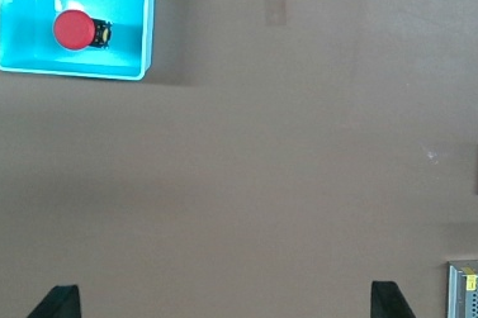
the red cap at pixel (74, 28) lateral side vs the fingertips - Left
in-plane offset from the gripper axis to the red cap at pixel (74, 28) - 0.168 m left, 0.112 m up
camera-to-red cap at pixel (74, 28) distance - 0.468 m
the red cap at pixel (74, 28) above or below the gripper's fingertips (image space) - Above
